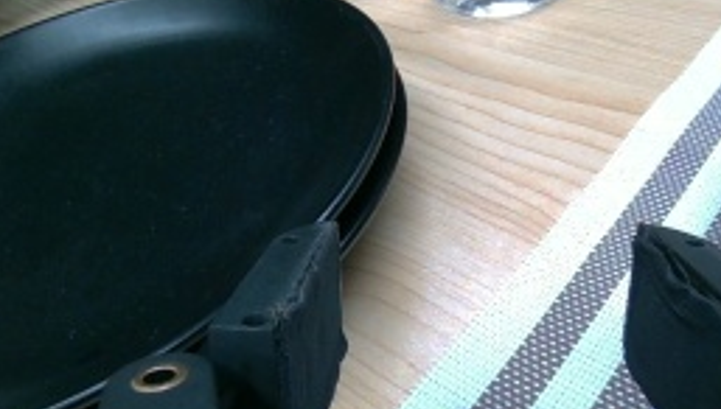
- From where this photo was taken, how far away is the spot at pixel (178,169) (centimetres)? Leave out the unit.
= 20.5
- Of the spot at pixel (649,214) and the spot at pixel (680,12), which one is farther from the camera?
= spot at pixel (680,12)
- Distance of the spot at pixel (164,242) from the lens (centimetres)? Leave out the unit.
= 18.0
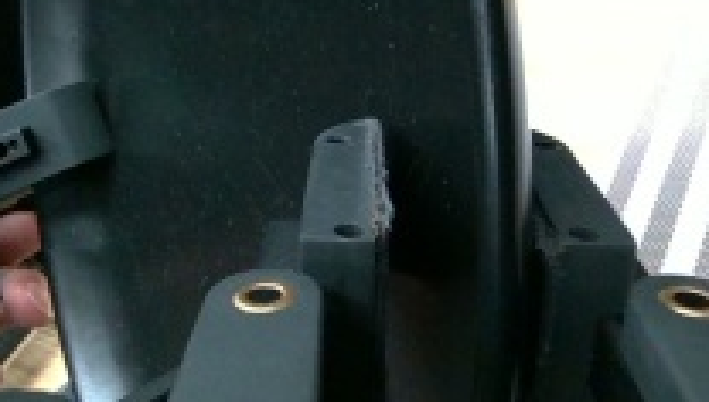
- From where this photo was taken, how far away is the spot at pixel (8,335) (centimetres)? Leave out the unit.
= 51.5
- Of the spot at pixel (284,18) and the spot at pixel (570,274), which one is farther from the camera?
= spot at pixel (284,18)
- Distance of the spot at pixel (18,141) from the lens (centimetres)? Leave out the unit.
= 21.3
